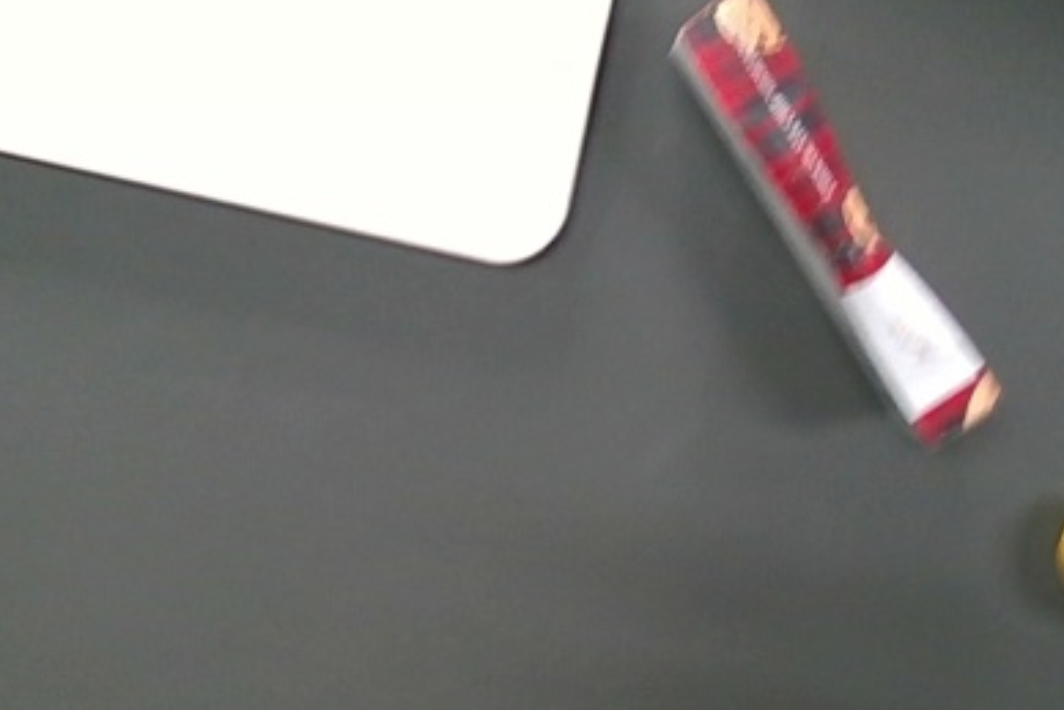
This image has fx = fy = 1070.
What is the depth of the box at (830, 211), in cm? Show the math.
Actual span ≈ 23.7 cm
Edge pixels: (705, 8), (963, 425)
Span in pixels = √((963 − 705)² + (425 − 8)²) = 490 px
Distance = focal length × actual span ÷ span in pixels = 1070 × 23.7 ÷ 490 = 51.8 cm
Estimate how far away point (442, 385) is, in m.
0.58
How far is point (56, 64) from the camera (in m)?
0.55
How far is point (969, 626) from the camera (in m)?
0.61
